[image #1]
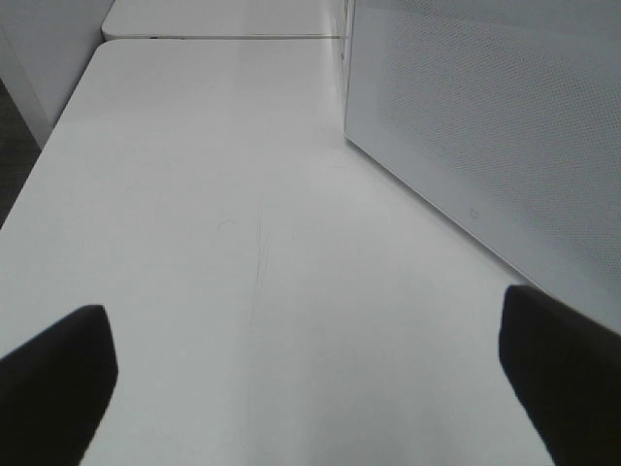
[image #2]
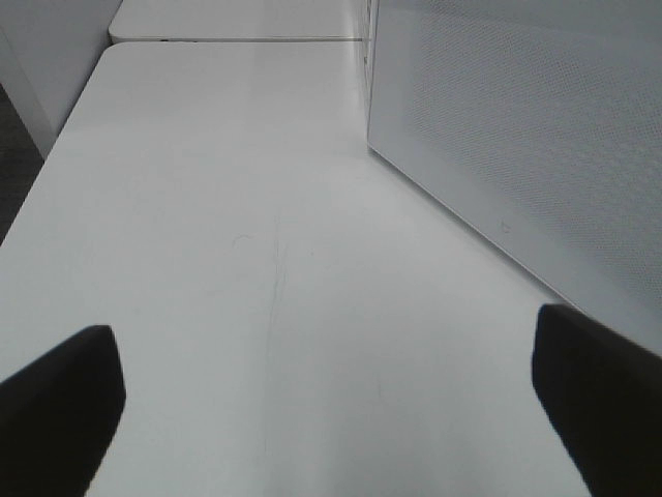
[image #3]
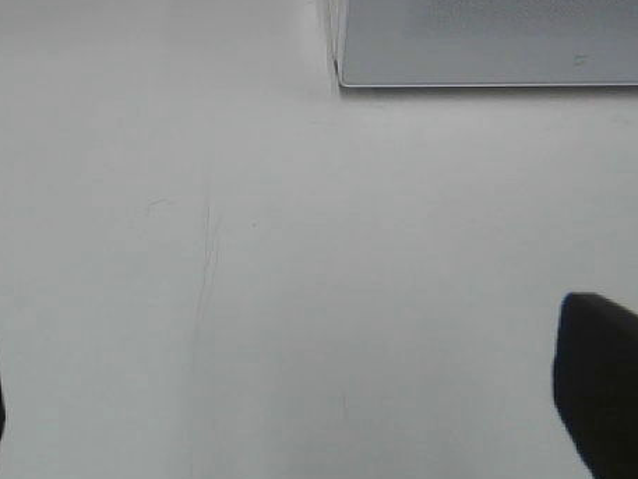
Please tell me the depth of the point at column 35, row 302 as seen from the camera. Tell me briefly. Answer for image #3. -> Estimated at 16.4 inches.
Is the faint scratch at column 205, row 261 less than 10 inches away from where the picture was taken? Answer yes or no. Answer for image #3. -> no
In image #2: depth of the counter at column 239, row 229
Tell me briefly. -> Maybe 18.9 inches.
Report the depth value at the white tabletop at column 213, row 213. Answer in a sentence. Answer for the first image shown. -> The depth is 18.9 inches.
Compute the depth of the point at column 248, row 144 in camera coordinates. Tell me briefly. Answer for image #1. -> Roughly 21.7 inches.
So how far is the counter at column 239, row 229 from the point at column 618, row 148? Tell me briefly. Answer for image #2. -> 12.3 inches or so.
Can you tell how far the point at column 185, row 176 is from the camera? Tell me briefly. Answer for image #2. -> Roughly 20.8 inches from the viewpoint.
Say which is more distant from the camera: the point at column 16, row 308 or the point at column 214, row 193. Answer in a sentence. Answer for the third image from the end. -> It's the point at column 214, row 193.
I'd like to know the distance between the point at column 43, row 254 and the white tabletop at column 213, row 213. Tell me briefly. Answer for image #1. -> Estimated: 6.3 inches.
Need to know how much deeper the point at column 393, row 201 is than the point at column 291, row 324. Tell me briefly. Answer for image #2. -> Around 3.5 inches, I think.
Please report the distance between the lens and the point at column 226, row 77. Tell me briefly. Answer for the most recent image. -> About 21.6 inches from the camera.
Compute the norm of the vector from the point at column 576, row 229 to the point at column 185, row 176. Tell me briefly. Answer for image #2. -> Roughly 14.4 inches.
